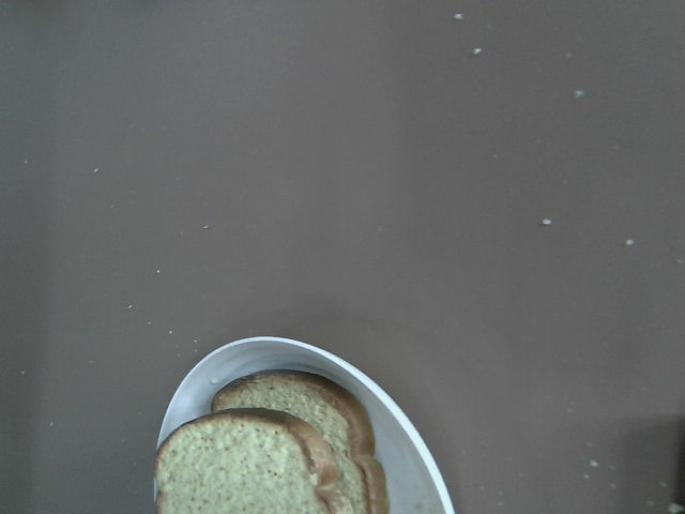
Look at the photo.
The scene depth at pixel (322,31) is 0.28 m.
Pixel (638,408) is at a depth of 0.20 m.
Of pixel (596,193) and pixel (428,256), the one with the larger depth is pixel (428,256).
